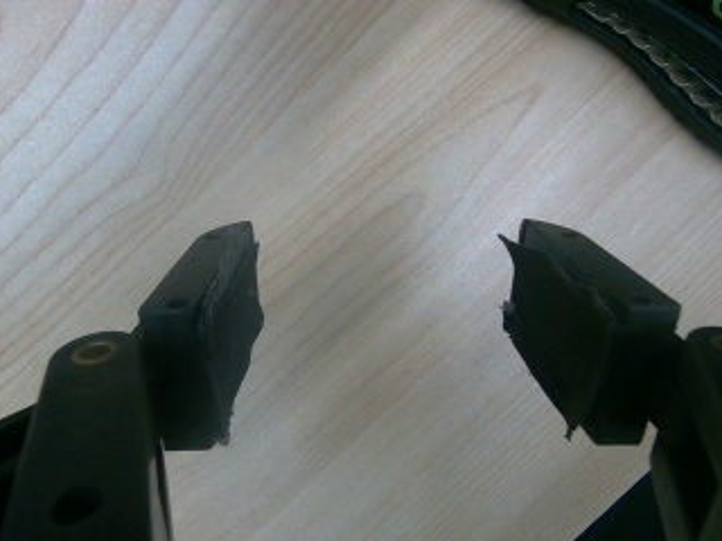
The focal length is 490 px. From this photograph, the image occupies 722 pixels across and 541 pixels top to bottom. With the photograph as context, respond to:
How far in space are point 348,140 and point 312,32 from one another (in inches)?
1.33

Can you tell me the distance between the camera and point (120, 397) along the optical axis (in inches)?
2.51

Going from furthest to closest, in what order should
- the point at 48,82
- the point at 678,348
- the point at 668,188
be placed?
1. the point at 668,188
2. the point at 48,82
3. the point at 678,348

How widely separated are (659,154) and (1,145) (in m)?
0.21

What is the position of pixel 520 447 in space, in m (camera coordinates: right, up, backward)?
(0.055, -0.061, -0.170)

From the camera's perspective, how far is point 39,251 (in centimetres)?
14.7

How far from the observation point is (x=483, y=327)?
0.16 meters

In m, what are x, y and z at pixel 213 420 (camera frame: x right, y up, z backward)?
(-0.024, -0.025, -0.079)

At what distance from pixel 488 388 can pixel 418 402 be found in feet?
0.08

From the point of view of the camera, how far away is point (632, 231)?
0.537 feet

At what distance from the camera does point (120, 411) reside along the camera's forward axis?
61 millimetres

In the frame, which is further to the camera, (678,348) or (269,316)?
(269,316)

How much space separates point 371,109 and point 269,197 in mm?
42

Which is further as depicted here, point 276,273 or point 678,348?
point 276,273

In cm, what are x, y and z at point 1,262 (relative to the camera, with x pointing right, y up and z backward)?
(-11.0, 0.2, -14.7)

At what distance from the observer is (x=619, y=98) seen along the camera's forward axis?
0.518 ft

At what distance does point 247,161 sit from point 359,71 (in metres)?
0.04

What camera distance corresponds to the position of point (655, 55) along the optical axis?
150mm

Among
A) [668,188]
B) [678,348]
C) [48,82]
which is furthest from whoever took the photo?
[668,188]

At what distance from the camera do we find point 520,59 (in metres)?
0.15

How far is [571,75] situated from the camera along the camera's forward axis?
0.511 ft

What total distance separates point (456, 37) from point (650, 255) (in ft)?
0.32

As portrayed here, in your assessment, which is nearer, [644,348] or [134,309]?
[644,348]
